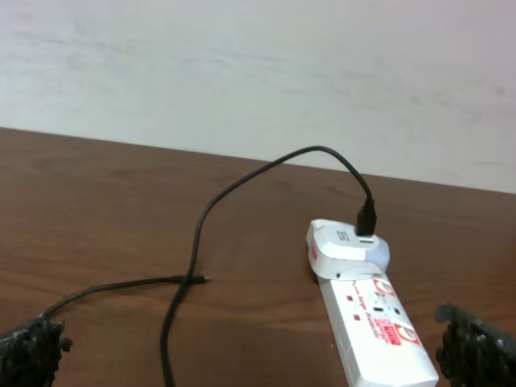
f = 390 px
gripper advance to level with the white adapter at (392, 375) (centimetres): 12.1
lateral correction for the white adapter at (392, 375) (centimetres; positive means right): 10.2
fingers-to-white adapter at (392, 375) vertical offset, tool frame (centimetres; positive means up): -13.9
